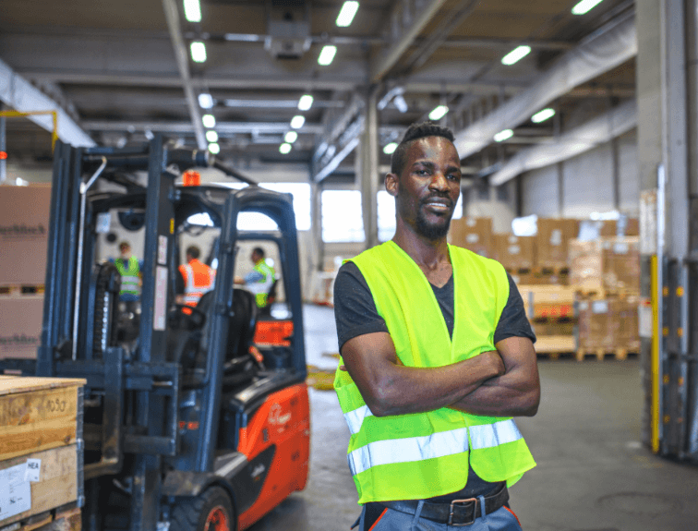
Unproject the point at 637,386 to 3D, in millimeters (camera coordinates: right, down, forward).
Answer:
(4187, 1755, 8703)

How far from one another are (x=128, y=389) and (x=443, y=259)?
197cm

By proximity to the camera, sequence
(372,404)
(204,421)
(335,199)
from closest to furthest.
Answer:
(372,404) < (204,421) < (335,199)

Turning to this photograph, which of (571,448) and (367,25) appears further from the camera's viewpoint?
(367,25)

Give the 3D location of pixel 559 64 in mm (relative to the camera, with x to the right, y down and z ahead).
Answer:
(4254, -4077, 12148)

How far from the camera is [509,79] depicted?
45.3 feet

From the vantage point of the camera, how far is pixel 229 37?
11.3m

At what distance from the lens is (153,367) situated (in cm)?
296

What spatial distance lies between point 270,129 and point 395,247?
18131 mm

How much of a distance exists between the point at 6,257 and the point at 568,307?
33.2ft

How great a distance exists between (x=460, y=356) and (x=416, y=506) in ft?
1.29

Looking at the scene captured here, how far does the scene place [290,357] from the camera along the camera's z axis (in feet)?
14.9

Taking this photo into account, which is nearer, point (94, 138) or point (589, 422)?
point (589, 422)

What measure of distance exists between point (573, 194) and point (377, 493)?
1986 cm

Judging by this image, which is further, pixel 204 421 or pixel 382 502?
pixel 204 421

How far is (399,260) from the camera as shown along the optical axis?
1.68 metres

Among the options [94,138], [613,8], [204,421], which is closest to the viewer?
[204,421]

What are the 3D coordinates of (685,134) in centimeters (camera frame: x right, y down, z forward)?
(301, -117, 537)

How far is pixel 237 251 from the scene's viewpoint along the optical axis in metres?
3.19

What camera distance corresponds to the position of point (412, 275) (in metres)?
1.65

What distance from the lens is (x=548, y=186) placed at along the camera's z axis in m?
21.7

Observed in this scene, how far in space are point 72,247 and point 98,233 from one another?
234 millimetres

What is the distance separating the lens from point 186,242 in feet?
80.3
